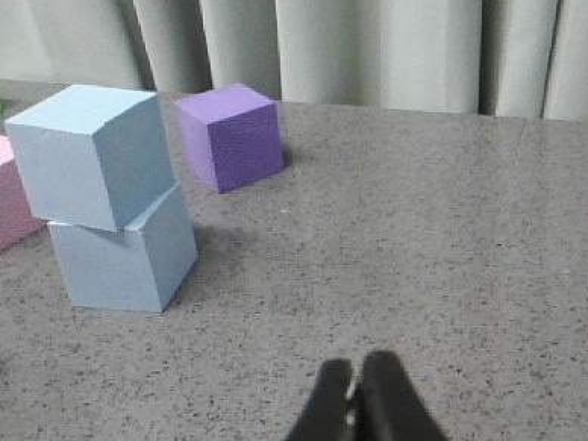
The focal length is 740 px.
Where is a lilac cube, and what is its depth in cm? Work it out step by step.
Pixel: (228, 123)
Endpoints: (220, 89), (244, 184)
Size in pixels = sqrt((244 - 220)^2 + (184 - 89)^2) = 98 px
Real size ≈ 8.0 cm
Depth = focal length * real size / size in pixels = 740 * 8.0 / 98 = 60.4 cm
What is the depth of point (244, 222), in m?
0.543
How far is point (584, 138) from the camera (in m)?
0.628
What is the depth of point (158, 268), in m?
0.450
